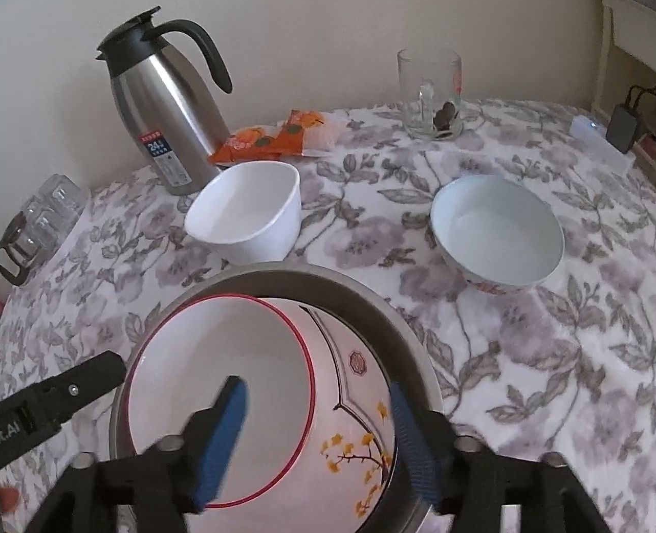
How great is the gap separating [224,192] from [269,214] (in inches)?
2.28

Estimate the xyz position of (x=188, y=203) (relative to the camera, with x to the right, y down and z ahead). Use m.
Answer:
(-0.196, -0.093, 0.410)

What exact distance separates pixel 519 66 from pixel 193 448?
2.154 ft

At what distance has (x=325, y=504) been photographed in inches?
5.54

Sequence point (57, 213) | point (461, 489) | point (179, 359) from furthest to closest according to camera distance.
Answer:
1. point (57, 213)
2. point (179, 359)
3. point (461, 489)

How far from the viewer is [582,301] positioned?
216 millimetres

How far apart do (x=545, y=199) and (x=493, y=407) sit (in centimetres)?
23.9

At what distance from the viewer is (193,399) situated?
194 mm

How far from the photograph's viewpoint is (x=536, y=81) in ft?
1.367

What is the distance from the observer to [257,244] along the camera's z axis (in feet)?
0.861

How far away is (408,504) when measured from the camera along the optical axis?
12.1cm

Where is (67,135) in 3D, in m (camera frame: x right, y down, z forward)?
(-0.547, -0.303, 0.457)

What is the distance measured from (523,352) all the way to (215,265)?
0.310m

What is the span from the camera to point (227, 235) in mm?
337

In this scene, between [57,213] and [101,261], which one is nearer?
[101,261]

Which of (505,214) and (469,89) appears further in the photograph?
(469,89)

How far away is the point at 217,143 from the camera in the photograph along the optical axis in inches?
15.86

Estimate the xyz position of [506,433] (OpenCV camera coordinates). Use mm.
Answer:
(131, 116, 176)

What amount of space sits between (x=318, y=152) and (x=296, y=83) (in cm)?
18.8

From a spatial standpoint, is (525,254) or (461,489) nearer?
(461,489)

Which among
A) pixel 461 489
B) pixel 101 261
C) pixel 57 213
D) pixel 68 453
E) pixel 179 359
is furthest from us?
pixel 57 213

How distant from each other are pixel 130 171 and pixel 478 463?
0.725 meters

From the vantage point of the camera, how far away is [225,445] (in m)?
0.080
